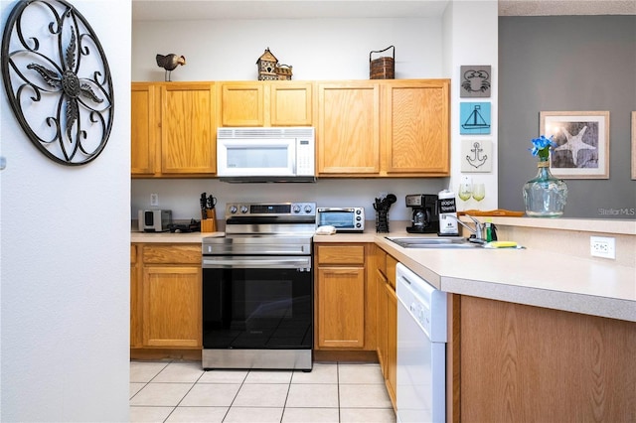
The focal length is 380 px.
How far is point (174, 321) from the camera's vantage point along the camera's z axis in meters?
2.70

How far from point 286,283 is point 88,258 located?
1.56m

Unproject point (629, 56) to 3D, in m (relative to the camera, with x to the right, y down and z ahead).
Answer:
(2.63, -1.31, 3.19)

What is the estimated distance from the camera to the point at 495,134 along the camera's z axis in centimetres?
292

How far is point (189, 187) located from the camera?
3354 millimetres

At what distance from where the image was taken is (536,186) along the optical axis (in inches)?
72.6

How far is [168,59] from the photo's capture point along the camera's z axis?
3100mm

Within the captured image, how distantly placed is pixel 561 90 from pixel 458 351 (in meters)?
3.08

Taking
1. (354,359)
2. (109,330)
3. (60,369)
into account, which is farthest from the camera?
(354,359)

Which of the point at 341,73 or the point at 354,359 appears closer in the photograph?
the point at 354,359

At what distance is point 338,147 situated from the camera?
9.87 feet

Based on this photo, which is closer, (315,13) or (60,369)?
(60,369)

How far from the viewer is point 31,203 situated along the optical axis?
38.5 inches

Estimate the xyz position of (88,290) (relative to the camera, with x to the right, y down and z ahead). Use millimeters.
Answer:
(-724, 250, 1195)

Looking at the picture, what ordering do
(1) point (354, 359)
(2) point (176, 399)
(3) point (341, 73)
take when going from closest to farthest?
(2) point (176, 399), (1) point (354, 359), (3) point (341, 73)

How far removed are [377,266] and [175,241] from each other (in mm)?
1442

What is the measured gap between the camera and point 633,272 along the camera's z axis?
1.13 m

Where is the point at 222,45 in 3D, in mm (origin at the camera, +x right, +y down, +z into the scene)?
(-847, -1471, 3340)

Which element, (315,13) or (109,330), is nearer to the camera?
(109,330)

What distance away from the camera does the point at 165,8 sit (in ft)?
10.3

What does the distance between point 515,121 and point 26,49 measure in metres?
3.30

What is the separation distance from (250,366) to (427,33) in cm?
304

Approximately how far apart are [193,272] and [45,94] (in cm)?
184
